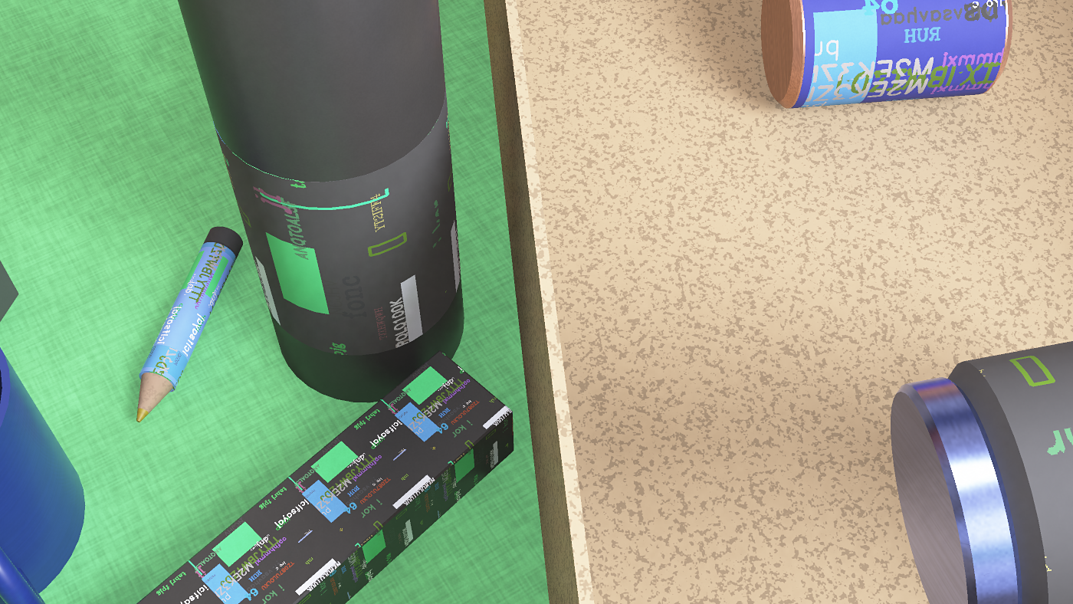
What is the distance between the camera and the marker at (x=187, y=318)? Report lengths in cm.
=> approx. 60.7 cm
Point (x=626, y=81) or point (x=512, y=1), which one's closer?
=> point (x=512, y=1)
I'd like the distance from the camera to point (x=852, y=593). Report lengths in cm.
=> approx. 54.5 cm
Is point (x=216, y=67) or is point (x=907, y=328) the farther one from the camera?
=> point (x=907, y=328)
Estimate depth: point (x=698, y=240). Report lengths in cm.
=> approx. 65.0 cm
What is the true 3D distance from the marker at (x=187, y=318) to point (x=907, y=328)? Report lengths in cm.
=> approx. 33.4 cm
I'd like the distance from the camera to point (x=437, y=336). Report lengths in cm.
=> approx. 58.6 cm
